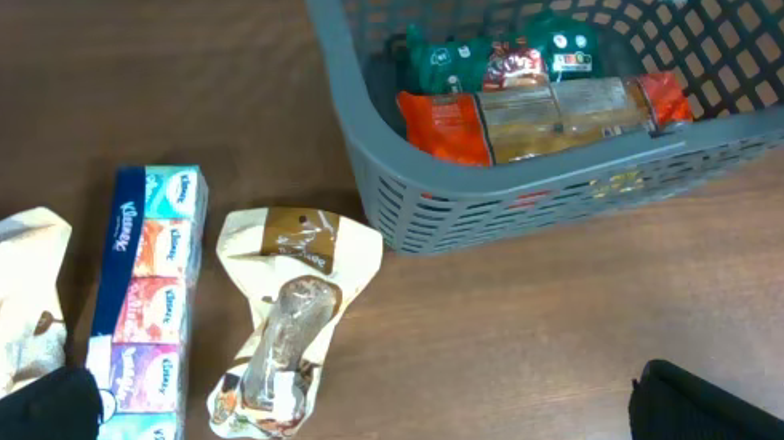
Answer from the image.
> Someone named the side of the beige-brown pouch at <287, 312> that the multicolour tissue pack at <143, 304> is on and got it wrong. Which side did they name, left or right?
right
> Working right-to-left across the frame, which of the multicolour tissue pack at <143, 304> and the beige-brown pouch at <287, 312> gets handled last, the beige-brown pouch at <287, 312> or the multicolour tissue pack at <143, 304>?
the multicolour tissue pack
